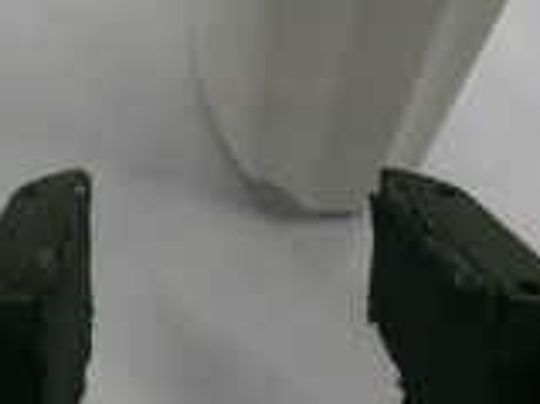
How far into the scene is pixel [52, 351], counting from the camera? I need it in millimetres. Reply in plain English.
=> Relative to the camera, pixel [52, 351] sits at a depth of 73 millimetres.
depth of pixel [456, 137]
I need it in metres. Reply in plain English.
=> Measured from the camera, pixel [456, 137] is 0.181 metres away.
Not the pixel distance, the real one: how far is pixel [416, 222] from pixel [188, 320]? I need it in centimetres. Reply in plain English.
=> Pixel [416, 222] and pixel [188, 320] are 7.4 centimetres apart.
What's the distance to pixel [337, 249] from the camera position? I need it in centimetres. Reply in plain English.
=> From the viewpoint of this photo, pixel [337, 249] is 16.5 centimetres away.
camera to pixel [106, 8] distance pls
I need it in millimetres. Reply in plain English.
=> The range from the camera to pixel [106, 8] is 190 millimetres.
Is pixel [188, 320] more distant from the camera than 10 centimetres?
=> Yes
